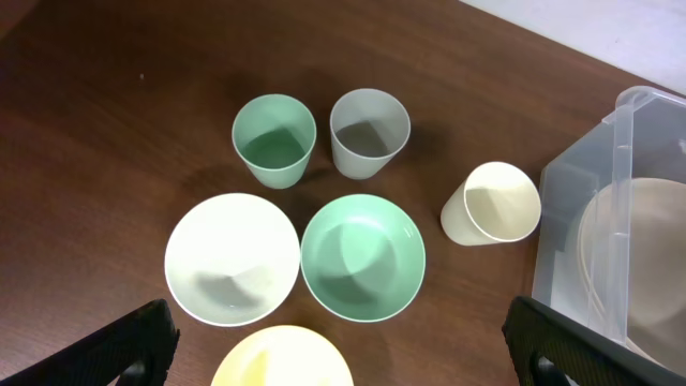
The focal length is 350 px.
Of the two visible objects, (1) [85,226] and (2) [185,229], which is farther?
(1) [85,226]

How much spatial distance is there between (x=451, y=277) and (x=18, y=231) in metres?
0.448

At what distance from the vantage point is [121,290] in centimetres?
33.8

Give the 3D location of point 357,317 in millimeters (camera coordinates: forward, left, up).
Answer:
(323, -12, -115)

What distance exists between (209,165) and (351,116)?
0.167 meters

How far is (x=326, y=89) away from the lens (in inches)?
17.33

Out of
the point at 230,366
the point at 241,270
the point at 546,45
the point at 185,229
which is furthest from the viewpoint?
the point at 546,45

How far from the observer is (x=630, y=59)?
1.625ft

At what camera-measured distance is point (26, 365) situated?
0.310m

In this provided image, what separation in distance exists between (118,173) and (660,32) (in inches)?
27.10

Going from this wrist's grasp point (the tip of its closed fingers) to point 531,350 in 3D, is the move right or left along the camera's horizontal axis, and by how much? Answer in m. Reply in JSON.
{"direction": "right", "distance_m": 0.047}

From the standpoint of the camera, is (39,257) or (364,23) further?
(364,23)

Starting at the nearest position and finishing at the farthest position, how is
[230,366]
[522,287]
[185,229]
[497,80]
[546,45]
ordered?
[230,366] < [185,229] < [522,287] < [497,80] < [546,45]

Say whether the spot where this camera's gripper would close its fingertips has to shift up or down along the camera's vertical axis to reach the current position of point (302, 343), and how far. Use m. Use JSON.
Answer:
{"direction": "down", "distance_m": 0.102}

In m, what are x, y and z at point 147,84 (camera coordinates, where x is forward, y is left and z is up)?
(0.414, 0.236, 0.132)

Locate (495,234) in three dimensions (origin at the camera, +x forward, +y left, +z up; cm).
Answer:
(37.2, -16.2, -4.3)

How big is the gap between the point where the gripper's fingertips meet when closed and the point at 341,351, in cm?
27.6

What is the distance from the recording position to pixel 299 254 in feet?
1.061

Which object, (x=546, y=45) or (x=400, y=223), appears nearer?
(x=400, y=223)

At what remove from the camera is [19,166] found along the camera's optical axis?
1.198 feet

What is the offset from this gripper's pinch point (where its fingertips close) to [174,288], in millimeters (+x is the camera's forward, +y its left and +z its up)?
(206, 147, -49)

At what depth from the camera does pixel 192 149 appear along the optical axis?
39.4 cm

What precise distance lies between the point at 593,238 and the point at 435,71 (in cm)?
28.1

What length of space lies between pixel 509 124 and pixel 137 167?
1.491 feet

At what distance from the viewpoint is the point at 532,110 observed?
1.533ft

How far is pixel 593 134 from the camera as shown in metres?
0.355

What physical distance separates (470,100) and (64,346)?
52.1 centimetres
